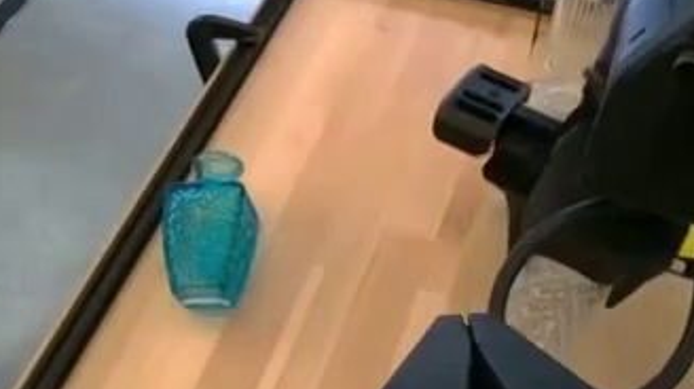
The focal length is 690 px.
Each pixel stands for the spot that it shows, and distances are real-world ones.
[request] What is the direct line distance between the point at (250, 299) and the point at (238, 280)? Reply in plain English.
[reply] The straight-line distance between the point at (250, 299) and the point at (238, 280) is 0.9 inches.
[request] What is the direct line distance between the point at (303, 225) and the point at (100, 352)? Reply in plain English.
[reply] The straight-line distance between the point at (303, 225) and the point at (100, 352) is 7.8 inches.
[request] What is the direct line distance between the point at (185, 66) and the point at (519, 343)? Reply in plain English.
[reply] The straight-line distance between the point at (185, 66) and the point at (519, 343) is 75.8 inches.
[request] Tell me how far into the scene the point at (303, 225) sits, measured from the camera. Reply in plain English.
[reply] Along the camera's viewing axis, the point at (303, 225) is 24.4 inches out.
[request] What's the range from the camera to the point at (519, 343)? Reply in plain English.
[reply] The camera sees the point at (519, 343) at a depth of 3.5 inches.
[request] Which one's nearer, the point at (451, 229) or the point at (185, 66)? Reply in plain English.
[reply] Between the point at (451, 229) and the point at (185, 66), the one that comes first in depth is the point at (451, 229).
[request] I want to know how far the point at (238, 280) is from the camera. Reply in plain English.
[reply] The distance from the camera to the point at (238, 280) is 22.5 inches.
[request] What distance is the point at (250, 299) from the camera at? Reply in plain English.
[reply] From where the picture was taken, the point at (250, 299) is about 22.9 inches away.
